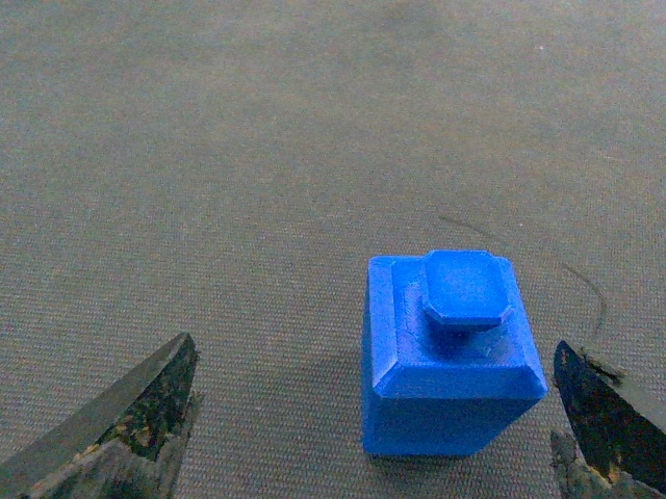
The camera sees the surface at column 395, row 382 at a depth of 4.1 inches.
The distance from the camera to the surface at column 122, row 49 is 15.4 inches.
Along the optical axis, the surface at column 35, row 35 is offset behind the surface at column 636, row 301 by 7.8 inches.
